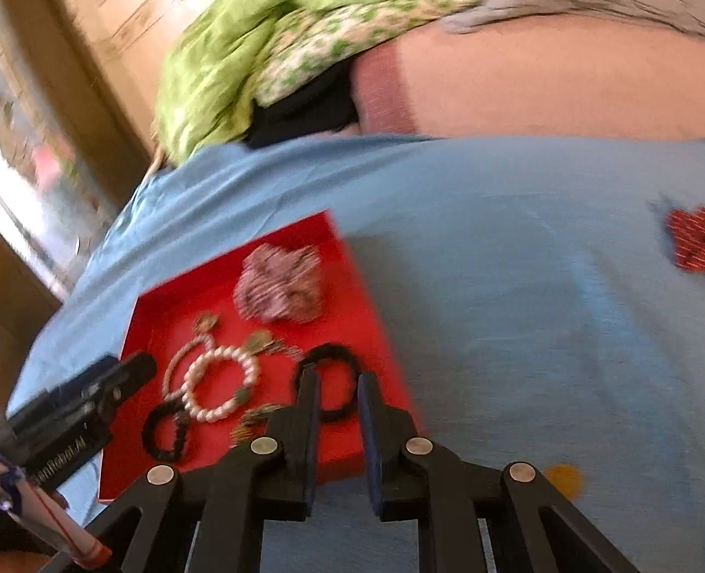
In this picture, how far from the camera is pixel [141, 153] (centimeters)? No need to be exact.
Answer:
About 97 cm.
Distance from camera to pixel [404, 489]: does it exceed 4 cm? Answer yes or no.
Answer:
Yes.
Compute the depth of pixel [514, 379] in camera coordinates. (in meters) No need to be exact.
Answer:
About 0.19 m.
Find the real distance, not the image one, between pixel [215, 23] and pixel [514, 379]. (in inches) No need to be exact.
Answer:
About 29 in.
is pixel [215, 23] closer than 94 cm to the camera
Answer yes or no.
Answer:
Yes.
